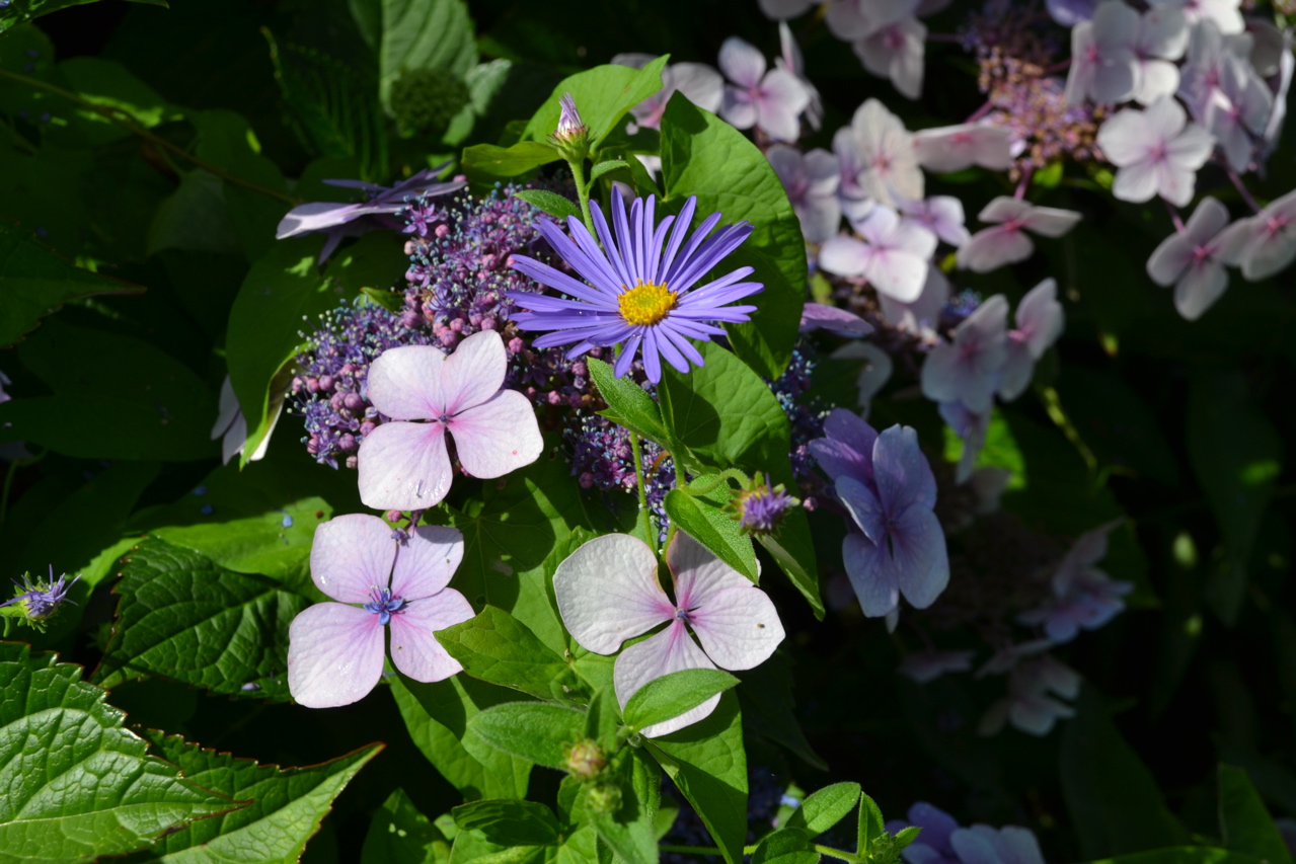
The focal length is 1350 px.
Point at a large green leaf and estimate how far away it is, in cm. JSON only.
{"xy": [739, 200], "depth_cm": 26.1}
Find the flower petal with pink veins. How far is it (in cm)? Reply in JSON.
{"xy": [611, 593], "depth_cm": 23.7}
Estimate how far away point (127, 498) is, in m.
0.284
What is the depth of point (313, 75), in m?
0.338
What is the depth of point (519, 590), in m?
0.252
